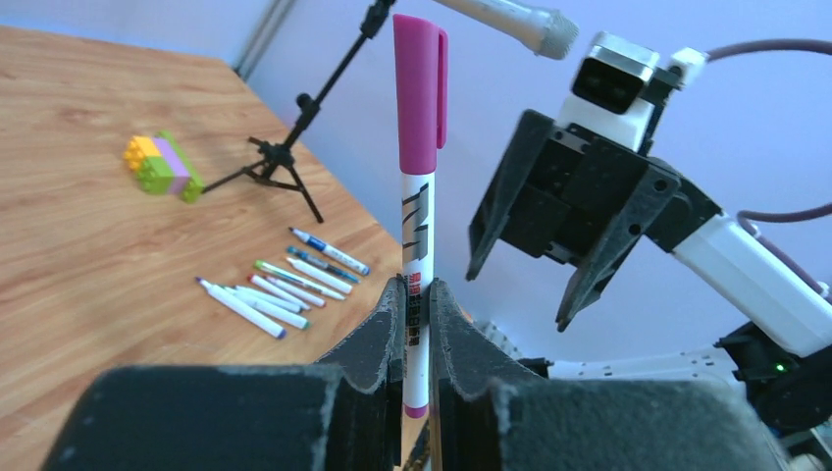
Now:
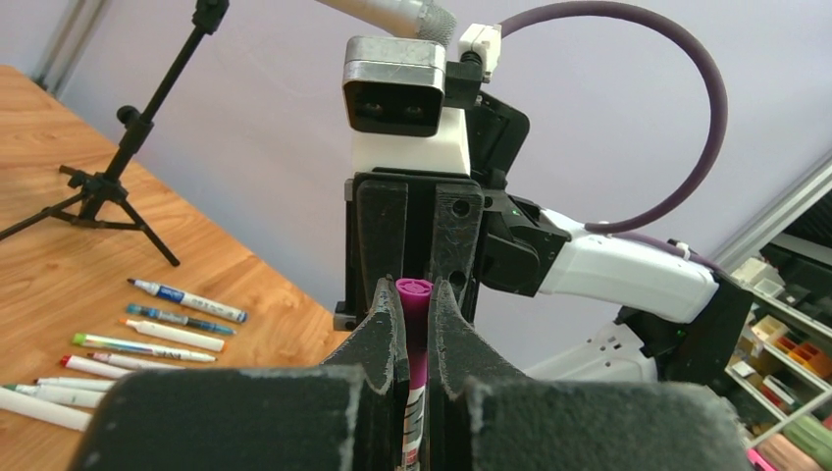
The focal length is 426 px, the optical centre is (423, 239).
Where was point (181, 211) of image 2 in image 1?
[326, 180]
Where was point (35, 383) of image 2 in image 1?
[234, 287]
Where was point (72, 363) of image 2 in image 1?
[254, 280]
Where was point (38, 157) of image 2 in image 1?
[235, 129]
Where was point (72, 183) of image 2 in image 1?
[260, 150]
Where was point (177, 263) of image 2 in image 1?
[321, 220]
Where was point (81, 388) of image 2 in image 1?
[260, 297]
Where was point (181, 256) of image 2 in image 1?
[324, 215]
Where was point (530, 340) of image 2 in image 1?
[621, 337]
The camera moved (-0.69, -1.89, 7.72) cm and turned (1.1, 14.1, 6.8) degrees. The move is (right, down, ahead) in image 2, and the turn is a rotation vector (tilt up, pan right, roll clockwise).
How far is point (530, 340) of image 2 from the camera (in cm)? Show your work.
Same point in image 1: (621, 337)
Lens distortion: small
Corrected for the turn = (621, 337) rotated by (-1.1, -14.1, -6.8) degrees = (515, 321)
Shift in y = 321 - 340 = -19 px
Pixels from centre = 321 - 239 = 82 px
Depth = (focal length * move down - pixels from centre * move ahead) / shift = (426 * (-1.89) - 82 * 7.72) / (-19) = (-805.14 - 633.04) / (-19) = -1438.18 / (-19) = 75.7 cm
